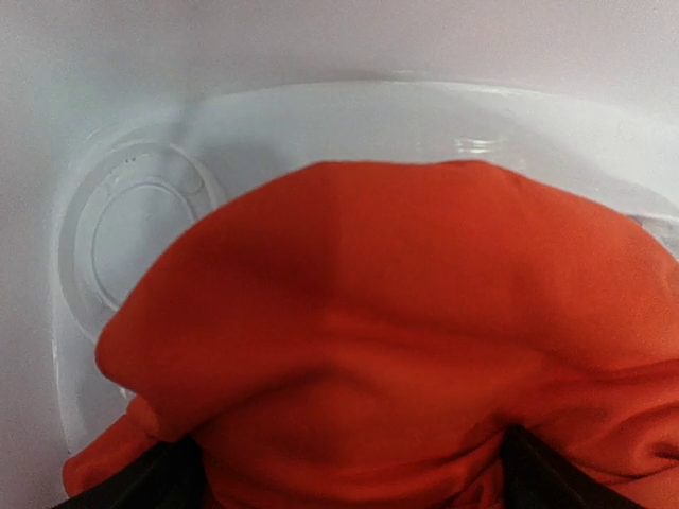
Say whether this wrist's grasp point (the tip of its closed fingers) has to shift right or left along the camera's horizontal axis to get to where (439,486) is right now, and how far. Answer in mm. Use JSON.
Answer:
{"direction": "right", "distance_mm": 19}

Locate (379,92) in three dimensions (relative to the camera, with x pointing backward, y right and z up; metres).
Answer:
(-0.099, 0.009, 0.052)

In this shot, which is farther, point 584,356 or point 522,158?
point 522,158

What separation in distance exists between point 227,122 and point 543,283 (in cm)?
9.7

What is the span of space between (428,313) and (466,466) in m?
0.04

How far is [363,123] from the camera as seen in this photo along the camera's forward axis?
0.10 m

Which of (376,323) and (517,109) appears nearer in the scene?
(376,323)

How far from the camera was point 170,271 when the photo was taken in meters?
0.07

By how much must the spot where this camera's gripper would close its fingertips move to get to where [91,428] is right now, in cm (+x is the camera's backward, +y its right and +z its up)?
(-0.4, -9.4, -0.7)

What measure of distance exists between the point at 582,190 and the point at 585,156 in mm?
12

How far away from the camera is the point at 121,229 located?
0.10 metres

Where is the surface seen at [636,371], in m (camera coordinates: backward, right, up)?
(-0.066, 0.071, -0.026)

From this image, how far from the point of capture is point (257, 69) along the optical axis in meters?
0.10

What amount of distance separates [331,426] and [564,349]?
0.173ft

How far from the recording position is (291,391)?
6.7cm

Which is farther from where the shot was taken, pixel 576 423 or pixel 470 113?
pixel 470 113

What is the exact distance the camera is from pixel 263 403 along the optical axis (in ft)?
0.22

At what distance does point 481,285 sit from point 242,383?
50 mm

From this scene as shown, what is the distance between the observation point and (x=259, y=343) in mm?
66

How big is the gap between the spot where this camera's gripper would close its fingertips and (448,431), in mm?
37

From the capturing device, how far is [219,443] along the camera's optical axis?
67 mm

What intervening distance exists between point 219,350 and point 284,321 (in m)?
0.01

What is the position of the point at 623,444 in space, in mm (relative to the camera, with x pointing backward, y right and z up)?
(-60, 65, -43)

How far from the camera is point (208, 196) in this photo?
0.10 meters
